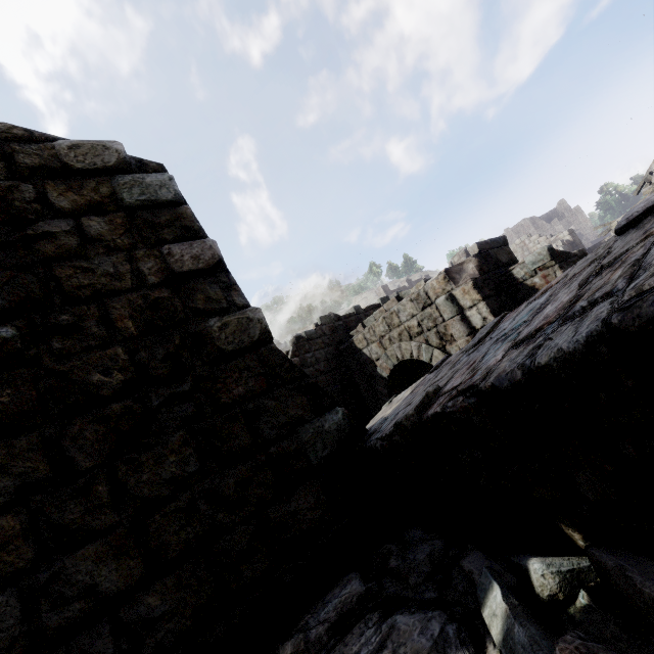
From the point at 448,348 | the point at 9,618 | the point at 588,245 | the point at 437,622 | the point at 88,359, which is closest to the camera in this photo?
the point at 437,622

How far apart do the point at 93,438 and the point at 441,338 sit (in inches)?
274

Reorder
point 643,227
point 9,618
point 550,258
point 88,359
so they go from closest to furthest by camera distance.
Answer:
point 643,227 → point 9,618 → point 88,359 → point 550,258

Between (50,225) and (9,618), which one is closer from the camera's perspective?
(9,618)

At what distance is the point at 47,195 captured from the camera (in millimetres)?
3203

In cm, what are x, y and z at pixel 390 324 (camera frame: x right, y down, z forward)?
(178, -7, 909)

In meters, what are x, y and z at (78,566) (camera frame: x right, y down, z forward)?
(-1.76, 1.70, 2.32)

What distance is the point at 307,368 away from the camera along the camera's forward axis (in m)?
10.5

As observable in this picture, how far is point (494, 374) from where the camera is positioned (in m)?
1.51

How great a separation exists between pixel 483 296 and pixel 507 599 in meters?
6.05

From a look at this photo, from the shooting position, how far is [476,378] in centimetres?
172

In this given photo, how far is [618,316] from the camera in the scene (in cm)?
94

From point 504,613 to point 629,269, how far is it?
1541mm

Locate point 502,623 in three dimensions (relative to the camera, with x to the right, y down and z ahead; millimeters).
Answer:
(770, 1305, 1438)

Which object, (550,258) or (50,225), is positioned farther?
(550,258)

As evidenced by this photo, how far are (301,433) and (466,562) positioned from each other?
1705 mm

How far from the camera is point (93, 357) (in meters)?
2.84

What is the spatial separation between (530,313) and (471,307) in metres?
5.32

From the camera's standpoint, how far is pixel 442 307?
7.29 meters

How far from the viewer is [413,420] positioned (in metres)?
2.16

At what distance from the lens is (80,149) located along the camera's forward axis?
347 cm

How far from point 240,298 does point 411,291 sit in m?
5.58
